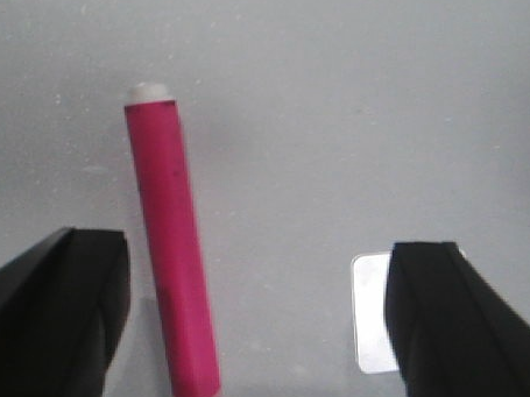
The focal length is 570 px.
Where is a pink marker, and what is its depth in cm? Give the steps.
Position in the image: (156, 139)
Endpoints: (152, 264), (200, 256)
Apparent size = √((200 − 152)² + (264 − 256)²) = 49 px
Actual size ≈ 1.5 cm
Depth = focal length × actual size / apparent size = 570 × 1.5 / 49 = 17.4 cm
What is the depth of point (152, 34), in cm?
17.8
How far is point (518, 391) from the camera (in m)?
0.072
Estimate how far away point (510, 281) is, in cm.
20.0
